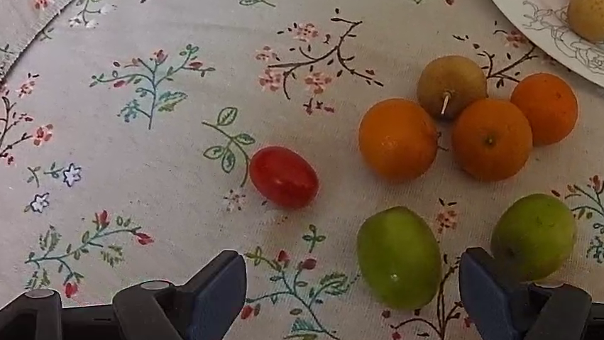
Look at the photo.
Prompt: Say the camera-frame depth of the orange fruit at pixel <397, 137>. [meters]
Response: About 0.197 meters.

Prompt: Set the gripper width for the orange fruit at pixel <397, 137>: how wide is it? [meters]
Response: About 0.030 meters.

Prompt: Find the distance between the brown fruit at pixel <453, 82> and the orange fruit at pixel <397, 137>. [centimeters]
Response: About 3.8 centimeters.

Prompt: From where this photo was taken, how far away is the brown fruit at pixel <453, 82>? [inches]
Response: About 8.5 inches.

